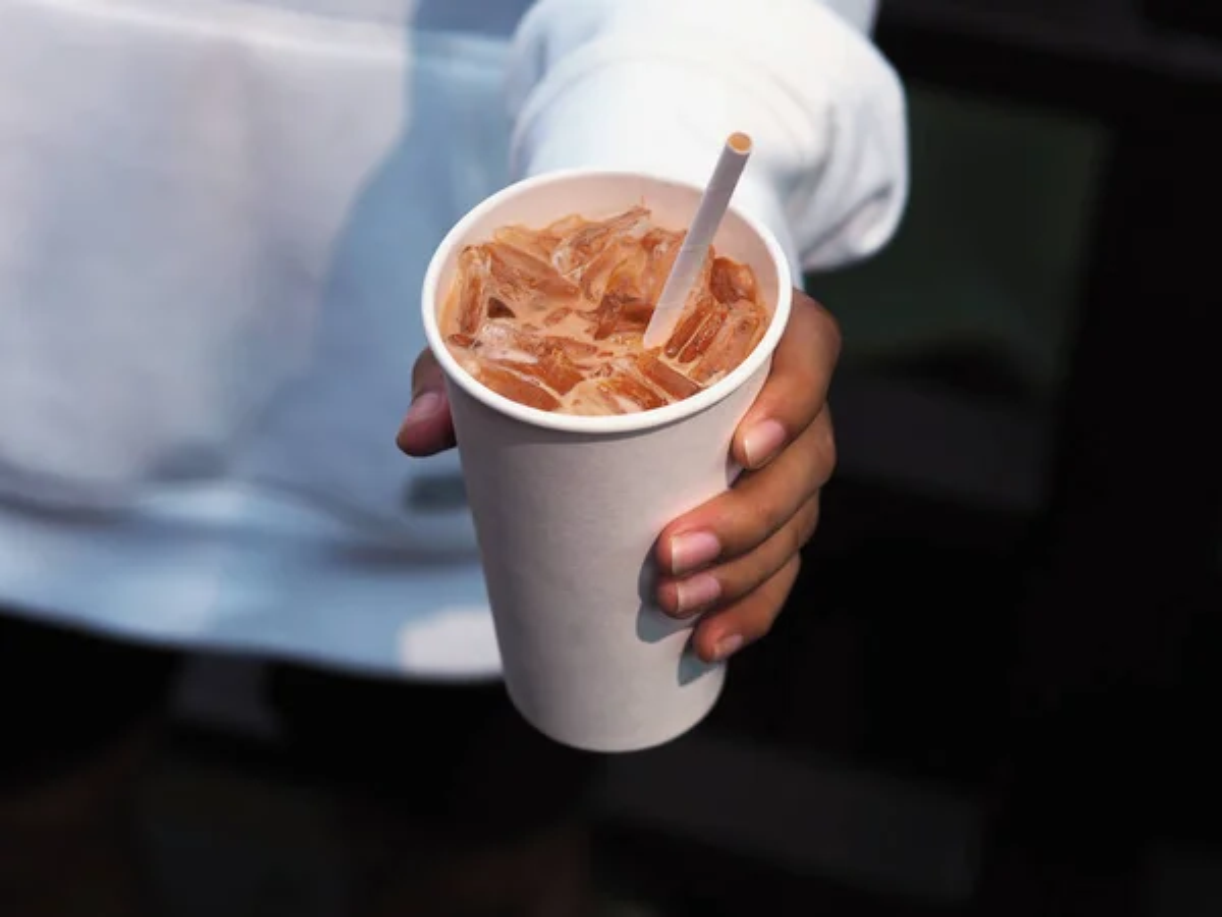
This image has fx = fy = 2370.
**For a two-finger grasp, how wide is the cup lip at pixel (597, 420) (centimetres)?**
My estimate is 8.7 cm.

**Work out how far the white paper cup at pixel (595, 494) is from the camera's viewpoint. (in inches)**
Roughly 23.7 in from the viewpoint.

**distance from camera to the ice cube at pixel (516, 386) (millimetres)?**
That's 590 mm.

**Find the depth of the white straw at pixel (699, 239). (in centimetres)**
It's about 58.8 cm away.

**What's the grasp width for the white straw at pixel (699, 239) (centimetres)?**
That'd be about 0.6 cm.

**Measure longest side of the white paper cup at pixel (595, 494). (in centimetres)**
Estimated 15.1 cm.

